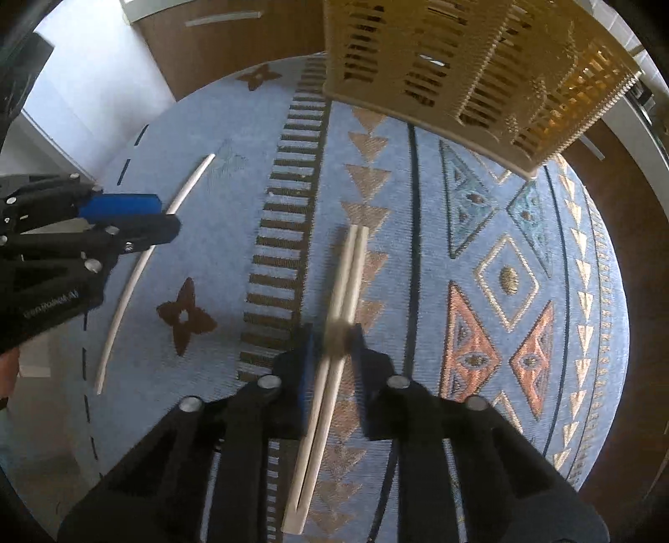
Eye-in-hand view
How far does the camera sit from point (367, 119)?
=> 0.158 m
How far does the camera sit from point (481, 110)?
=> 0.120 m
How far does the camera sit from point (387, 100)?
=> 0.148 m
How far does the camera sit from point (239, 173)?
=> 0.149 m
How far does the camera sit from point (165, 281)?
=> 0.134 m
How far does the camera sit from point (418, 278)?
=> 0.135 m
